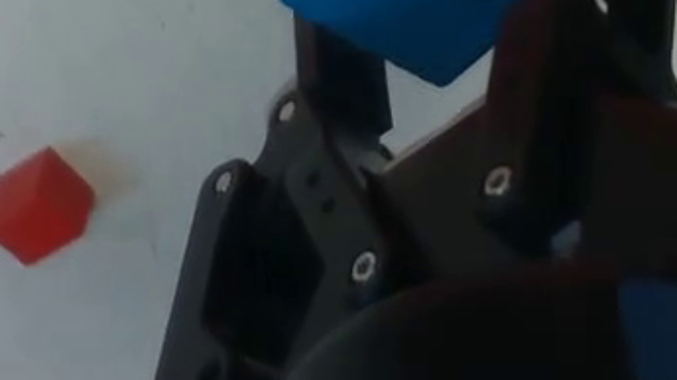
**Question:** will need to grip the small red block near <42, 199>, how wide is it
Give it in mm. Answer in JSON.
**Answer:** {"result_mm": 40}

